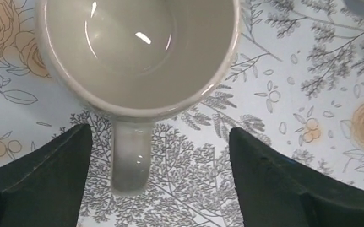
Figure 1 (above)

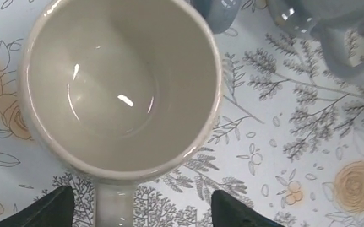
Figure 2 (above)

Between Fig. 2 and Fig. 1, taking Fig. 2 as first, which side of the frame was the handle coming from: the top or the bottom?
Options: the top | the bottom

the bottom

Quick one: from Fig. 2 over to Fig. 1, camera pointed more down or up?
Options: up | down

down

